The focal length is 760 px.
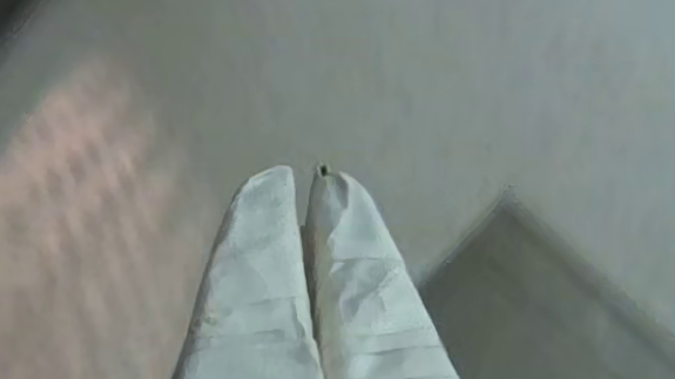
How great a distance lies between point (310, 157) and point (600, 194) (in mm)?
144

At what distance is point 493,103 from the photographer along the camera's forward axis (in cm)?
40.1

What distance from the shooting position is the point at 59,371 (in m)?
0.41

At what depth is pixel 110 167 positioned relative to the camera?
0.42 meters

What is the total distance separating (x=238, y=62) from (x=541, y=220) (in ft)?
0.59

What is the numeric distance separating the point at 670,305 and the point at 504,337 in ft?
0.25

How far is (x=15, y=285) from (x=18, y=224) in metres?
0.04

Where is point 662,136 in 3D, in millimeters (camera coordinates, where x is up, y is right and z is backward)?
(24, 153, -390)

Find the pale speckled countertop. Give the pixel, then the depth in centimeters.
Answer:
[409,47], 41.2 centimeters

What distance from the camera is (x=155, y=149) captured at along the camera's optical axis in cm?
42.3

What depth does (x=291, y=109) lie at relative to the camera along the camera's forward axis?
0.41m

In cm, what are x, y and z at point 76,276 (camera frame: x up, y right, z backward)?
(-5.0, -15.0, -41.8)

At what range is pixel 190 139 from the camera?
42.1 centimetres

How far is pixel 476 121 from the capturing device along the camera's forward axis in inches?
15.79

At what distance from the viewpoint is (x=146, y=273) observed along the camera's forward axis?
0.41 meters
